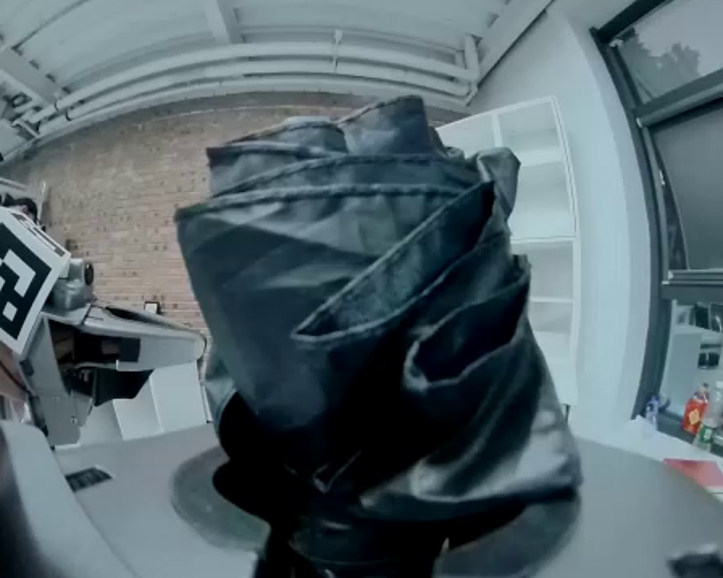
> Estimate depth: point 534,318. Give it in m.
approx. 1.126 metres
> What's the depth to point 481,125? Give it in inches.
approx. 39.7 inches
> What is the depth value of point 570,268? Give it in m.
approx. 0.899 metres
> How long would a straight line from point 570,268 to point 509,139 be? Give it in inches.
approx. 29.4 inches
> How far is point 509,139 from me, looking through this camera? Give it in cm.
approx. 105.5 centimetres
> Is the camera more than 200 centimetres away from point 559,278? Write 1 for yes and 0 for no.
0
